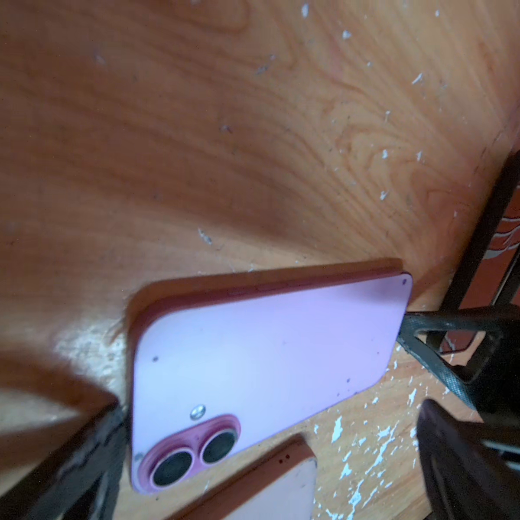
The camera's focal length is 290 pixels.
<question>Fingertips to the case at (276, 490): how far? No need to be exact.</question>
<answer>Approx. 0.08 meters.</answer>
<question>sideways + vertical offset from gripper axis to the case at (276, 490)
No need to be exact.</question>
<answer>0.01 meters right and 0.08 meters down.</answer>
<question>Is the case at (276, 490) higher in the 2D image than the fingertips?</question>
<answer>No.</answer>
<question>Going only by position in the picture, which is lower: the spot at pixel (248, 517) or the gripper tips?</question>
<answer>The spot at pixel (248, 517).</answer>
